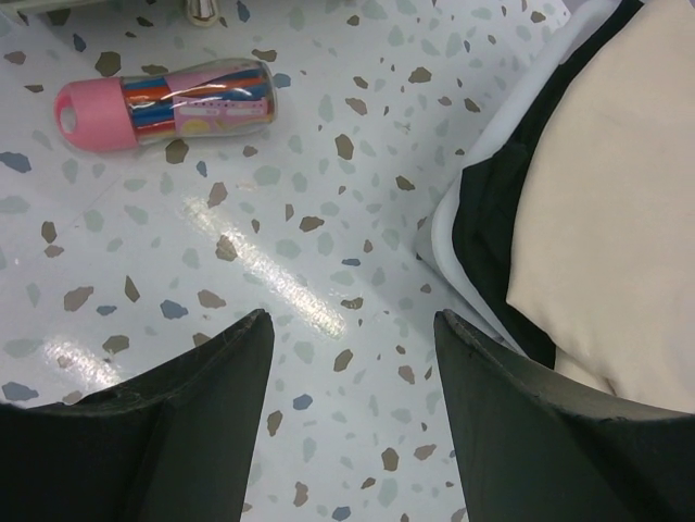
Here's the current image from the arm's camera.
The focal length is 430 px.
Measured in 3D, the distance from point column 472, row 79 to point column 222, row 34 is 9 in.
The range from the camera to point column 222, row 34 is 13 in.
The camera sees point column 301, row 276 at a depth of 13 in.
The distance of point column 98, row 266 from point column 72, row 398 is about 3 in.
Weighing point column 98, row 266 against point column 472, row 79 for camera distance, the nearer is point column 98, row 266.
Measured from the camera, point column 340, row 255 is 14 in away.
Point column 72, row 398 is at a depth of 11 in.
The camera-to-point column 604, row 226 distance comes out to 10 in.
